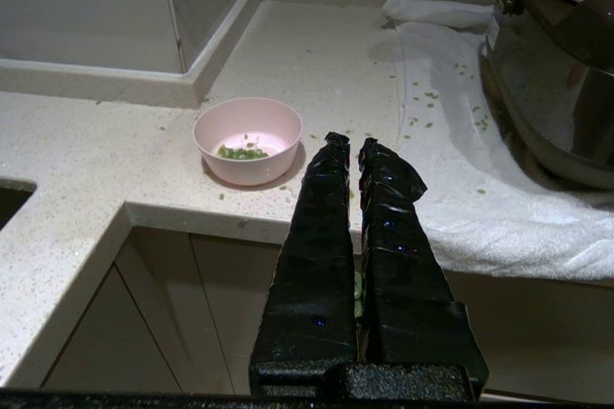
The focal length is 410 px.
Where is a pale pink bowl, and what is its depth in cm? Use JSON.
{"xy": [260, 119], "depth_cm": 50.5}
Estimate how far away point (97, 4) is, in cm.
48.7
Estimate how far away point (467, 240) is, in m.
0.398
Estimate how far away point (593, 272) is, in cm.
39.4
